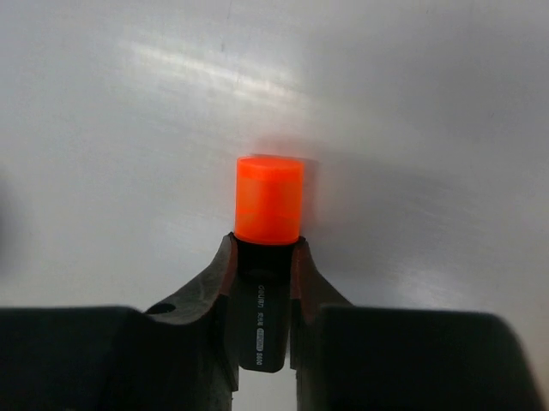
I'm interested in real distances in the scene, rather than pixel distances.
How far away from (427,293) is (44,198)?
185 mm

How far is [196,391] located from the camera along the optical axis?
7.1 cm

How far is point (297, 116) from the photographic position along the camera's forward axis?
13.3 cm

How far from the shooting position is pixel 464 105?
0.408 feet

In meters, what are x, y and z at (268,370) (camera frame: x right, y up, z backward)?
(-0.007, -0.079, -0.157)

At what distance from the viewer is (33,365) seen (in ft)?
0.100

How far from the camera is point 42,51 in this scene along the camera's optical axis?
0.136 metres

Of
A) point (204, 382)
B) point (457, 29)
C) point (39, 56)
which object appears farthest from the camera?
point (39, 56)

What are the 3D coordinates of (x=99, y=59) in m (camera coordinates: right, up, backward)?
(-0.073, 0.058, -0.134)

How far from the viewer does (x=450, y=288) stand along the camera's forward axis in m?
0.150

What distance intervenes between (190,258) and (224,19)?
0.104 metres

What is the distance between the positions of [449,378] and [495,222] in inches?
5.14

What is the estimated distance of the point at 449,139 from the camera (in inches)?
5.07

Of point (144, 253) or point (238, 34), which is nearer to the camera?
point (238, 34)

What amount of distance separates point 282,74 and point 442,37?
58 mm

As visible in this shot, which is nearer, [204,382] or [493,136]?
[204,382]

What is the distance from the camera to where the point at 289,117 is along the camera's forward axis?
133 millimetres

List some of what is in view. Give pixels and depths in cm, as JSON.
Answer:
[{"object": "orange-capped highlighter", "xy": [269, 199], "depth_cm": 12.5}]
